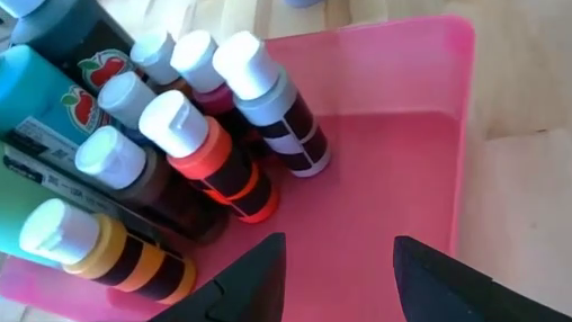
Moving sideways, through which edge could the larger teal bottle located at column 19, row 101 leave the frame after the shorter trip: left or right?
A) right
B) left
B

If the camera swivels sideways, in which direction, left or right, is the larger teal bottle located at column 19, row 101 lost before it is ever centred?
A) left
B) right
B

